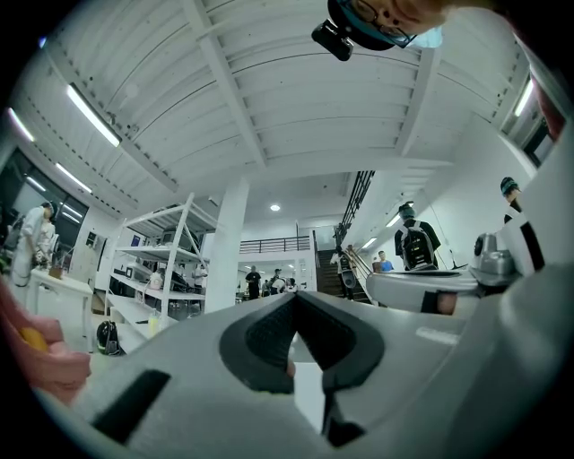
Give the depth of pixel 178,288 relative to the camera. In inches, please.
roughly 50.0 inches

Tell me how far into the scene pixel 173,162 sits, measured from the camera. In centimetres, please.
roughly 174.5 centimetres

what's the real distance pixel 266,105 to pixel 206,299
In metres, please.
roughly 2.203 metres

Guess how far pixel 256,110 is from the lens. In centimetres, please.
roughly 125.3 centimetres

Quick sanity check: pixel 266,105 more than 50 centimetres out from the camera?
yes

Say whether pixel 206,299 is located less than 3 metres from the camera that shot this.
yes

